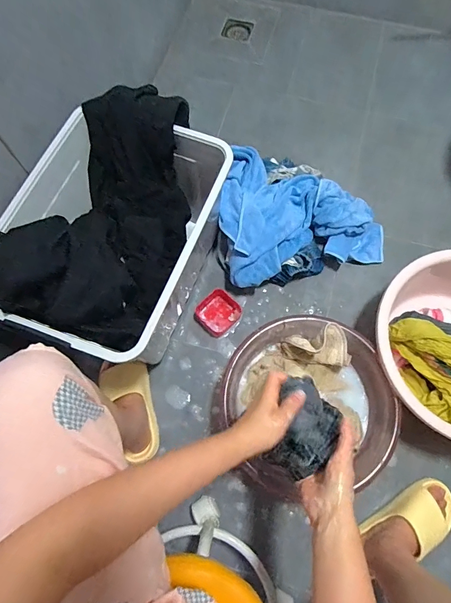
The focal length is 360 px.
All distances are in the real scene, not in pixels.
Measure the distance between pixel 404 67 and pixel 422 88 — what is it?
0.088 m

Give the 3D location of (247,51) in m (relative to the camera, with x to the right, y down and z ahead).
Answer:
(0.072, -0.756, 1.100)

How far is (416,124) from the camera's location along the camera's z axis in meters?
1.016

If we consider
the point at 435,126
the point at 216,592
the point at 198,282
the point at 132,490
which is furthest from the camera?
the point at 435,126

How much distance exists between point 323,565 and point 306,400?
18.3 centimetres

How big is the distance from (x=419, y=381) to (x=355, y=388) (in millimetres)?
143

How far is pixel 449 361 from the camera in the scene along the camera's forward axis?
0.691 m

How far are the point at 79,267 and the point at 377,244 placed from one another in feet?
2.273

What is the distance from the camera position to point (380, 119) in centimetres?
103.6

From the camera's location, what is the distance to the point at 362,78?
1070 mm

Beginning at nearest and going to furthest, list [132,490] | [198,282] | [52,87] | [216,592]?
[132,490] < [216,592] < [52,87] < [198,282]

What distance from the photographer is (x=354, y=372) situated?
75.0 cm

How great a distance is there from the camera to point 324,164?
3.246 ft

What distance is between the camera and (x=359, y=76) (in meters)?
1.072

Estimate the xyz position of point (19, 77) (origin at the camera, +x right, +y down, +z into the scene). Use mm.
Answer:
(-333, -361, 604)

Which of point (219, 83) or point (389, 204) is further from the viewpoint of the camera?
point (219, 83)

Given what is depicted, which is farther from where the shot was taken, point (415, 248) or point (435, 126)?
point (435, 126)

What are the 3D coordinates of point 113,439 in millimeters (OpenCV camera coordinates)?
(-133, 167, 434)

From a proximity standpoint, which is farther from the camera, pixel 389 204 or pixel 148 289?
pixel 389 204

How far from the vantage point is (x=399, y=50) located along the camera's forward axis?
1085 mm

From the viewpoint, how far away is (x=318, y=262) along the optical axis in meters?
0.868

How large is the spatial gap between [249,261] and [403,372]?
1.392 ft

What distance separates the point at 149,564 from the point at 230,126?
1.019 meters
